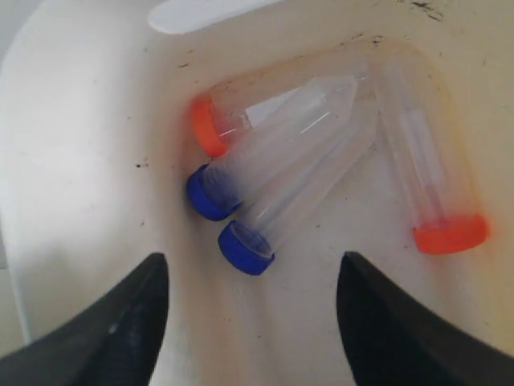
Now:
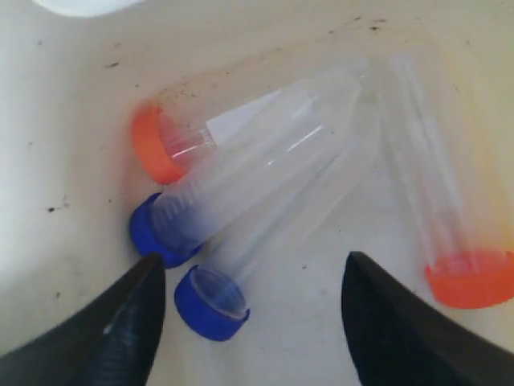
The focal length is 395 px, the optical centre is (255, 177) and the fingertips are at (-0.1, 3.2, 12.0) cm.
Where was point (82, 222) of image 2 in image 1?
[156, 178]
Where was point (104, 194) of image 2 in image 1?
[169, 161]
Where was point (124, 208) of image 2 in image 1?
[182, 174]
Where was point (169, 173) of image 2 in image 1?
[217, 148]
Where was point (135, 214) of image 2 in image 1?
[190, 179]
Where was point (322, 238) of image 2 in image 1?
[332, 204]
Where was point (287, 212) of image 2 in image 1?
[305, 182]
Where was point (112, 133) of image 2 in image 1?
[177, 116]
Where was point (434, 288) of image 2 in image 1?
[417, 242]
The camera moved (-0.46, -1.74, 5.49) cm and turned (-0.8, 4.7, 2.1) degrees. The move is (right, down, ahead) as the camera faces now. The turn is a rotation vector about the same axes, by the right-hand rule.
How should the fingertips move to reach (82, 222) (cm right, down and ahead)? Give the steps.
Same point in image 1: (156, 178)
Lens distortion: small
Without the rotation = (156, 178) rotated by (0.8, -4.7, -2.1) degrees = (121, 177)
Shift in y = 177 - 222 = -45 px
Pixels from centre = 177 - 177 = 0 px
Depth = (focal length * move down - pixels from centre * move ahead) / shift = (395 * (-1.74) - 0 * 5.49) / (-45) = (-687.3 - 0) / (-45) = -687.3 / (-45) = 15.3 cm
Right of the camera = (x - centre x) * depth / focal length = (82 - 255) * 15.3 / 395 = -6.7 cm
Down from the camera = (y - centre y) * depth / focal length = (222 - 177) * 15.3 / 395 = 1.7 cm
Offset = (right, down, depth) - fingertips = (-6.7, 1.7, 15.3) - (-0.1, 3.2, 12.0) = (-6.6, -1.5, 3.3) cm
Between the fingers? no
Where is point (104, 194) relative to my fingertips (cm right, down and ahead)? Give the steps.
Same point in image 1: (169, 161)
Lens distortion: small
Without the rotation = (169, 161) rotated by (0.8, -4.7, -2.1) degrees = (134, 159)
Shift in y = 159 - 194 = -35 px
Pixels from centre = 159 - 177 = -18 px
Depth = (focal length * move down - pixels from centre * move ahead) / shift = (395 * (-1.74) - (-18) * 5.49) / (-35) = (-687.3 - (-98.82)) / (-35) = -588.48 / (-35) = 16.8 cm
Right of the camera = (x - centre x) * depth / focal length = (104 - 255) * 16.8 / 395 = -6.4 cm
Down from the camera = (y - centre y) * depth / focal length = (194 - 177) * 16.8 / 395 = 0.7 cm
Offset = (right, down, depth) - fingertips = (-6.4, 0.7, 16.8) - (-0.1, 3.2, 12.0) = (-6.3, -2.5, 4.8) cm
Between the fingers? no
